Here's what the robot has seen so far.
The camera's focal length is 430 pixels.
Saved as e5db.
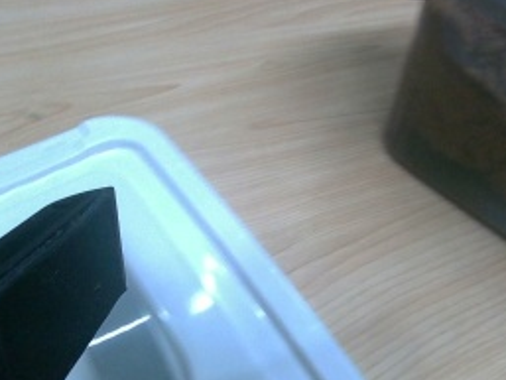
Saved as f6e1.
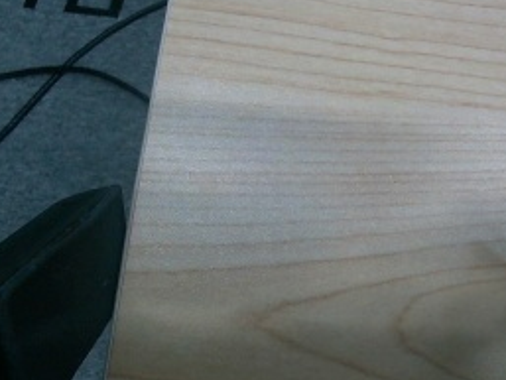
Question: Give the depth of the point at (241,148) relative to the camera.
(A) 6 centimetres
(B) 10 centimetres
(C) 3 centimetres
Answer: (B)

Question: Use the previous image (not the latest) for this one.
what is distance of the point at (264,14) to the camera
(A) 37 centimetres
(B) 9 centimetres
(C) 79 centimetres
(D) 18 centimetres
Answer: (A)

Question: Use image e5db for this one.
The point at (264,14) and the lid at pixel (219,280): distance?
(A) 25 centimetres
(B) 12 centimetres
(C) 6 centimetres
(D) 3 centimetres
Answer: (A)

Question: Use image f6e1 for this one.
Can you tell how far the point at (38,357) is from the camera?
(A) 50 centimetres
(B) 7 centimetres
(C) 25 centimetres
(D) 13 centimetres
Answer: (B)

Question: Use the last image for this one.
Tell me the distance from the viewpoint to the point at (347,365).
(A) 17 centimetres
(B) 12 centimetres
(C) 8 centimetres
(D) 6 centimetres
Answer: (C)

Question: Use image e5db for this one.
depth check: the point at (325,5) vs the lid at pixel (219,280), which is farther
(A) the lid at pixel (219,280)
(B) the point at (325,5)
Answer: (B)

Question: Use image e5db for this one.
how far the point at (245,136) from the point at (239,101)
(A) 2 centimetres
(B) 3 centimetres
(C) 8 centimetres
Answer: (B)

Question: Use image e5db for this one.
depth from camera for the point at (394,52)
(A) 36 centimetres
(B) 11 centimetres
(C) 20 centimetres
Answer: (A)

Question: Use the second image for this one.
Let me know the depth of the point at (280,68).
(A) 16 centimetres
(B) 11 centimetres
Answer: (B)

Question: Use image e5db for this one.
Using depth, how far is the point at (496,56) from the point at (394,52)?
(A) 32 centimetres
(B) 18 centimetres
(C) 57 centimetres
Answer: (B)

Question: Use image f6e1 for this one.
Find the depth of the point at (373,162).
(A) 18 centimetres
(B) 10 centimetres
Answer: (B)

